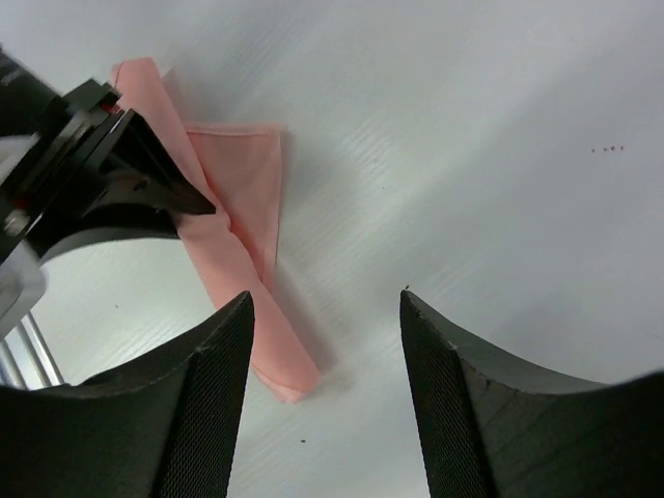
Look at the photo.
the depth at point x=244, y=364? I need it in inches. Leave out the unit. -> 5.2
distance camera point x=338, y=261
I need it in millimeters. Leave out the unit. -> 257
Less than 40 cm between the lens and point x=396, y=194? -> Yes
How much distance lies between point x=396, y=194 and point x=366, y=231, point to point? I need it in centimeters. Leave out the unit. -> 2.9
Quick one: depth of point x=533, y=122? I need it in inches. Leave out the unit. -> 8.5
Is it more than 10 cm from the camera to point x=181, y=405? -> No
